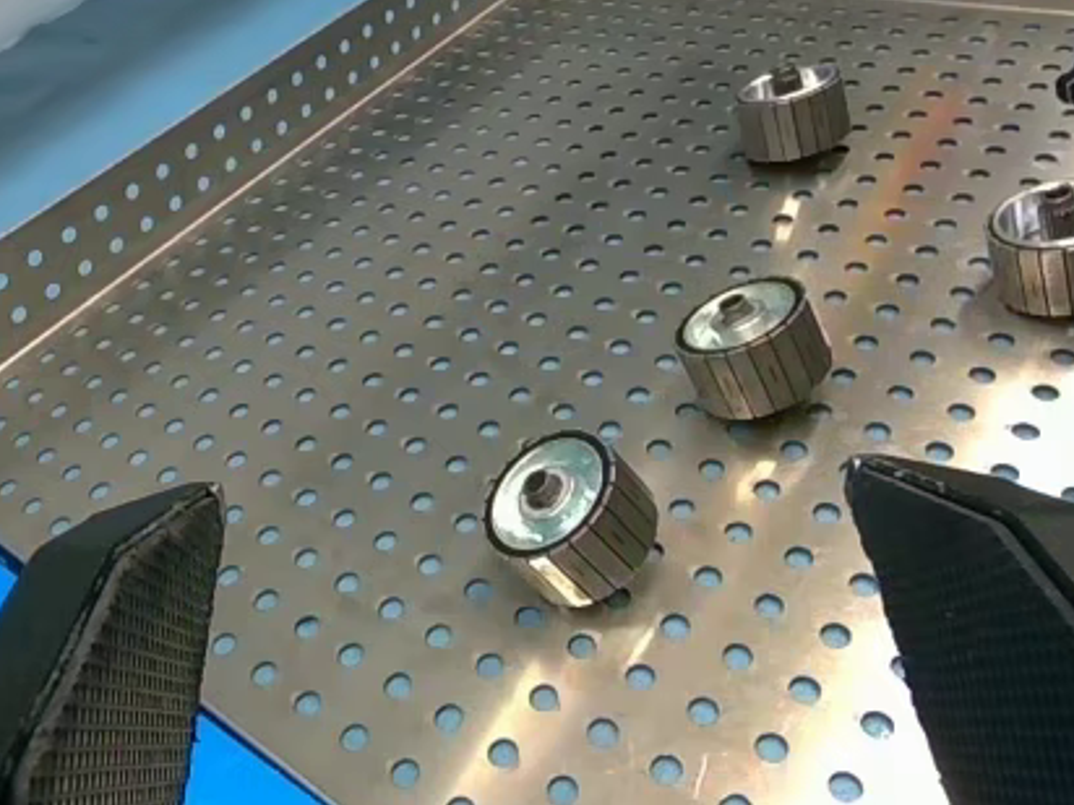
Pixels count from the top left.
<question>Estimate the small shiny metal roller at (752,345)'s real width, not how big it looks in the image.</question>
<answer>I'd say 3.5 cm.</answer>
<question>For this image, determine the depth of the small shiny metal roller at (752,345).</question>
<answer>Approximately 24.9 cm.</answer>
